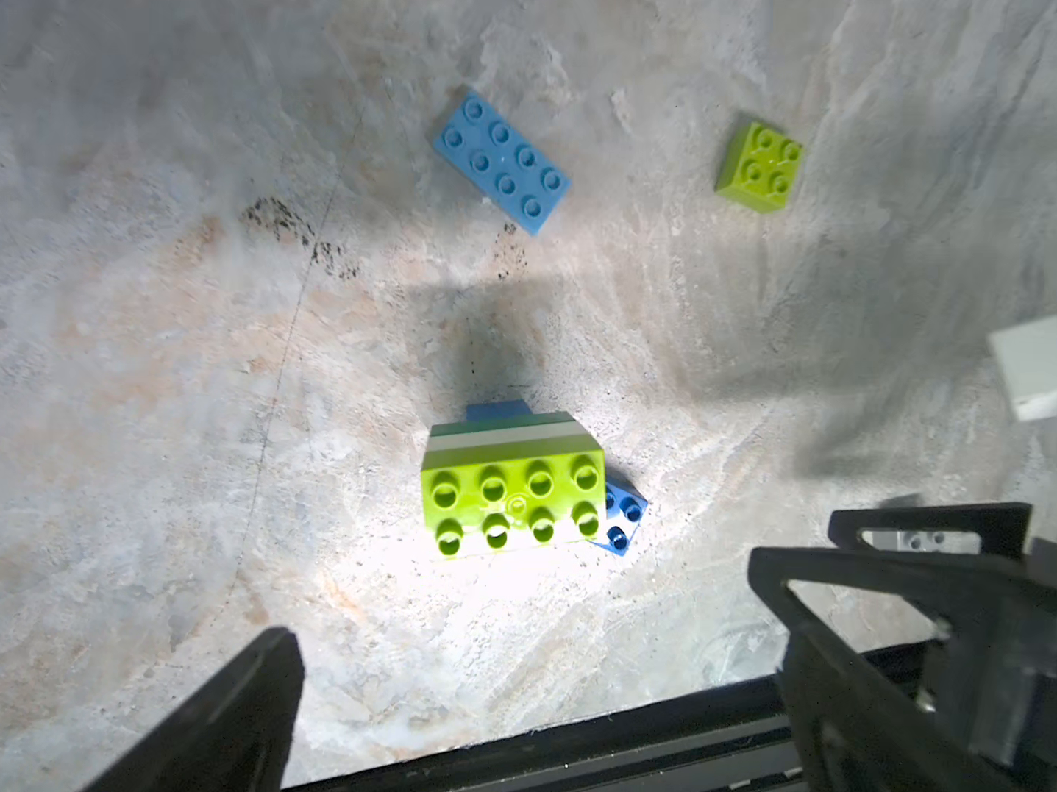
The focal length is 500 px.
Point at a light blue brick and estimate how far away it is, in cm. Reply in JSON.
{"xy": [488, 151], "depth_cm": 24.2}
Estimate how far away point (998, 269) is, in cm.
30.6
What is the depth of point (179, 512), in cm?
24.9
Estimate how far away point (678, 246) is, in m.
0.27
